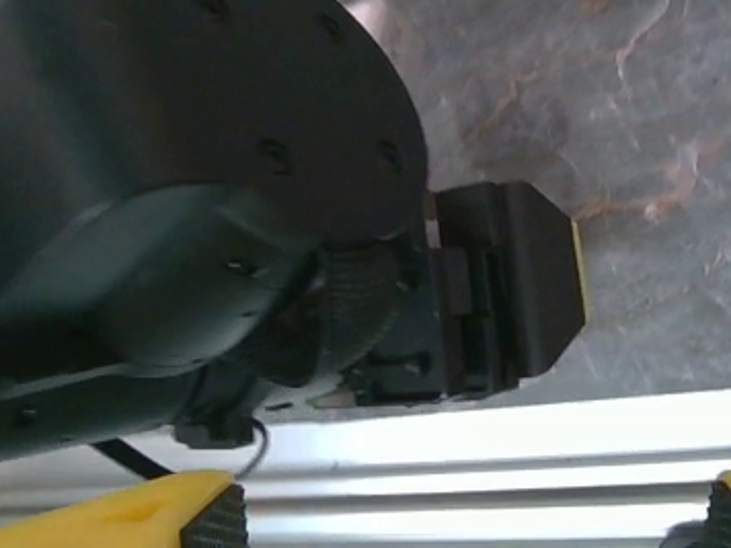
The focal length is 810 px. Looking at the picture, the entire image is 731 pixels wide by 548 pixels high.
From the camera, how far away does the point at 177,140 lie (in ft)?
0.36

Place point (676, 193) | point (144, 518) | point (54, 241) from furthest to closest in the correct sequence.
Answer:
point (676, 193) > point (54, 241) > point (144, 518)

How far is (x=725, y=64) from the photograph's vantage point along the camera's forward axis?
29.7 centimetres

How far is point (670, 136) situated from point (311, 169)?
227 mm

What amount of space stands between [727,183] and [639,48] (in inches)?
2.62

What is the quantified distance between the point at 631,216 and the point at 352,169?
8.44 inches

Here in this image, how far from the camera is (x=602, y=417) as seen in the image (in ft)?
1.08

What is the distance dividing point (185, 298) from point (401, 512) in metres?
0.27

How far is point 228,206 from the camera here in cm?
12.0

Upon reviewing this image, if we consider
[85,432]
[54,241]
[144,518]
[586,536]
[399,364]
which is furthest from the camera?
[586,536]

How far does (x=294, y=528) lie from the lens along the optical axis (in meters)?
0.41

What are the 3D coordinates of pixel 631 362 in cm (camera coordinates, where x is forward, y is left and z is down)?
(32.1, -10.9, 3.6)

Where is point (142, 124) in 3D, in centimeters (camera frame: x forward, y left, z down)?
(10.8, 2.9, -2.0)

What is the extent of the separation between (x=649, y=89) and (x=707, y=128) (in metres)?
0.03

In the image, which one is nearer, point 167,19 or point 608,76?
point 167,19

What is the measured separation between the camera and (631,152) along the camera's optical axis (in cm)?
31.7

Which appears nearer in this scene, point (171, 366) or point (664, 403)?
point (171, 366)

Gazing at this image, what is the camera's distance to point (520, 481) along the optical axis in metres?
0.35

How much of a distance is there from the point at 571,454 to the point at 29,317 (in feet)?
0.84

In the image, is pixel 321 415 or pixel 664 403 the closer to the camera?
pixel 664 403

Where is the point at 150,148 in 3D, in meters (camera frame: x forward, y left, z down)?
(0.107, 0.028, -0.016)

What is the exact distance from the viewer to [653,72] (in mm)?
311

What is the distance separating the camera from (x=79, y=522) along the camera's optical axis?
0.08 meters
